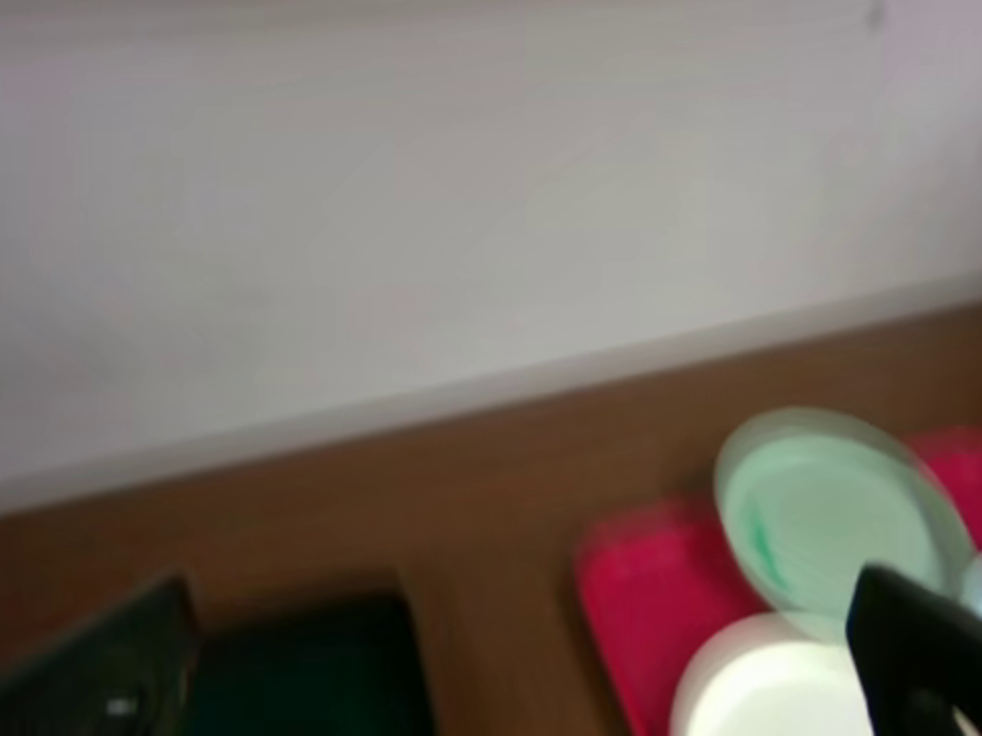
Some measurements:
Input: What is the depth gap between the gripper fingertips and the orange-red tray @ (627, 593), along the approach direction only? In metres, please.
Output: About 0.305 m along the axis.
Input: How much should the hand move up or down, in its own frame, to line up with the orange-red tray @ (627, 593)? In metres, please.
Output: Go 0.301 m down.
